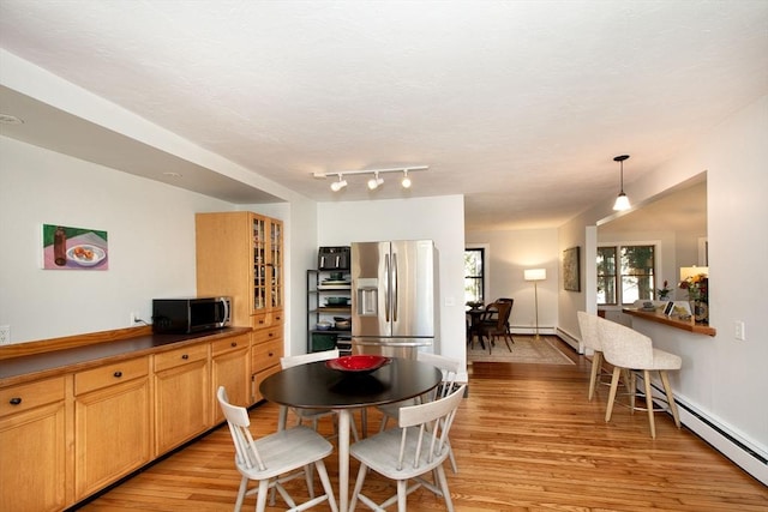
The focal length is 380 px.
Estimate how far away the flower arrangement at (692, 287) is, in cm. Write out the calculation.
Edge pixels: (700, 274), (699, 302)
True size ≈ 24.8 cm
Size in pixels = √((700 − 699)² + (302 − 274)²) = 28 px
Distance = focal length × true size ÷ size in pixels = 380 × 24.8 ÷ 28 = 336.6 cm
